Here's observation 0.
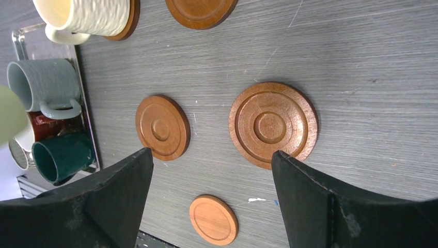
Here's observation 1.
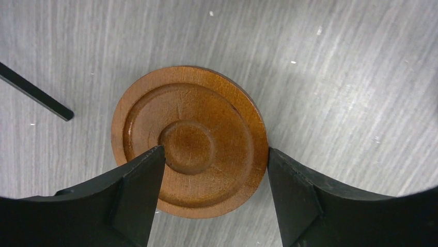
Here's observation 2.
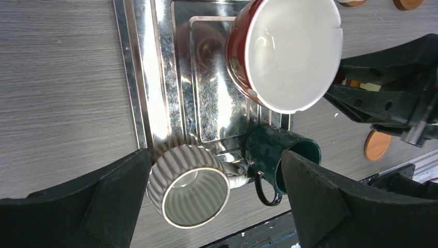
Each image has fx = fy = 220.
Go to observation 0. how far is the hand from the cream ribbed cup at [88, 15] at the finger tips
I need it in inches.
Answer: 10.4
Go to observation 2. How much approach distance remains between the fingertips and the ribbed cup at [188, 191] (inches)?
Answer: 2.0
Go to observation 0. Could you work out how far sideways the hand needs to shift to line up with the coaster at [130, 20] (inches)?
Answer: left by 4.9
